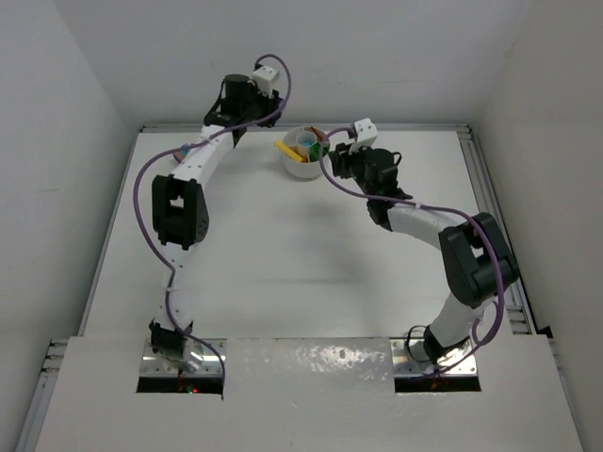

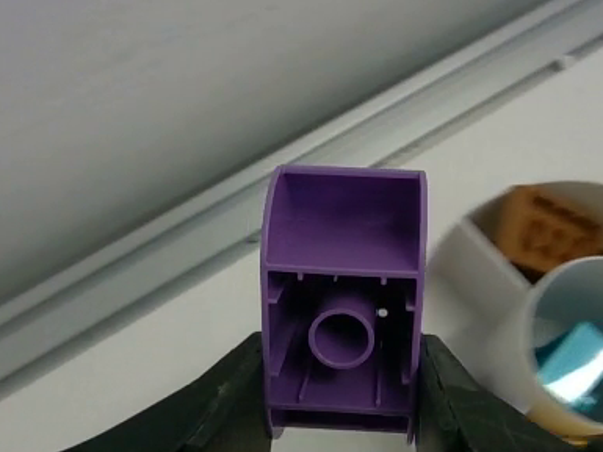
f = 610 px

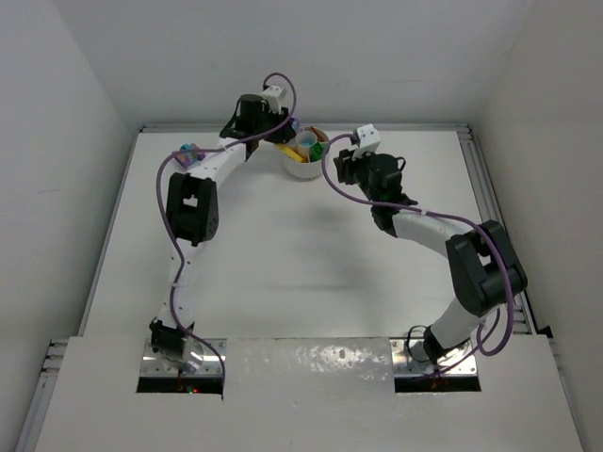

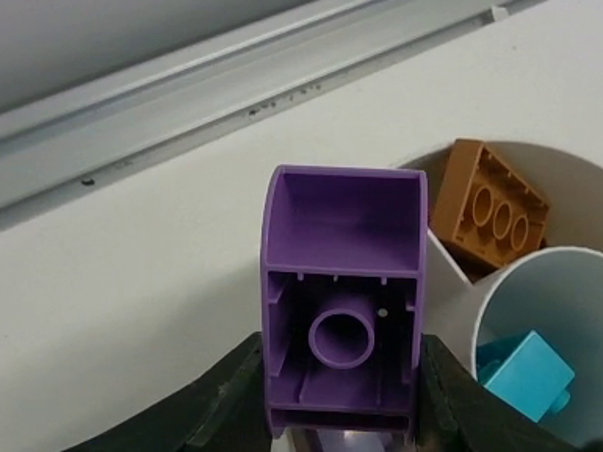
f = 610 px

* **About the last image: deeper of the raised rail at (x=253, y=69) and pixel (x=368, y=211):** the raised rail at (x=253, y=69)
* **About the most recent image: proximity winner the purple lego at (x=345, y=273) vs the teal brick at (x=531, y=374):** the purple lego
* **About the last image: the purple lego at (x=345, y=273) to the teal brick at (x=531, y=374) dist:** 3.2 inches
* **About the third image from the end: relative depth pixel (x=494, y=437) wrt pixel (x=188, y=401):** -0.8 inches
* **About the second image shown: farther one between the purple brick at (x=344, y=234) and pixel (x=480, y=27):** pixel (x=480, y=27)
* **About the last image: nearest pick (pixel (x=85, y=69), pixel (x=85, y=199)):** pixel (x=85, y=199)
